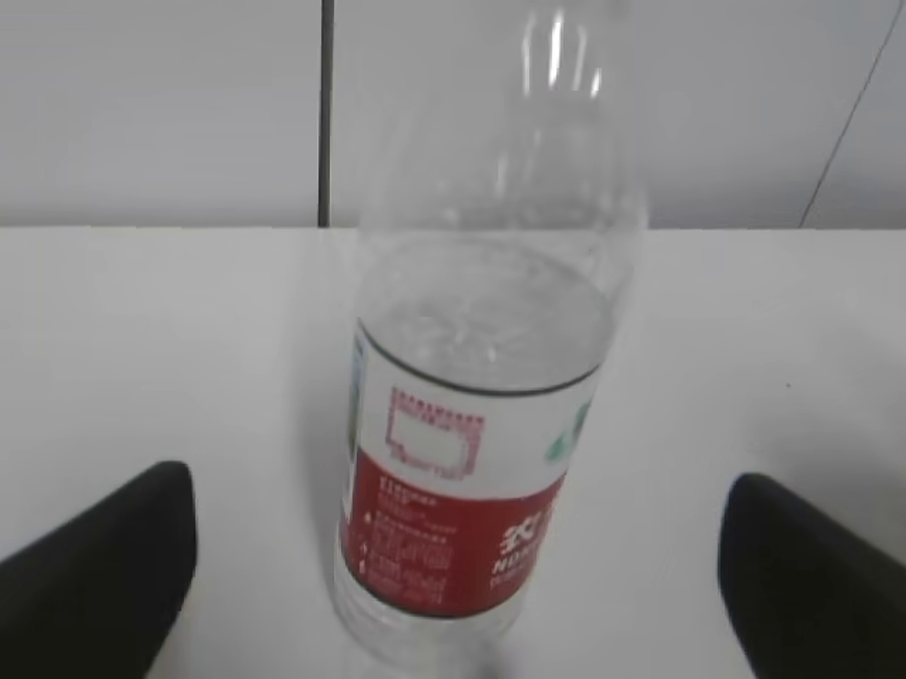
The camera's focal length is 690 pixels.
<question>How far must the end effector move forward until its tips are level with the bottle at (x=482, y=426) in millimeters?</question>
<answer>31 mm</answer>
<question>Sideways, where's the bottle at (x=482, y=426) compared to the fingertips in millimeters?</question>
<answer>3 mm right</answer>
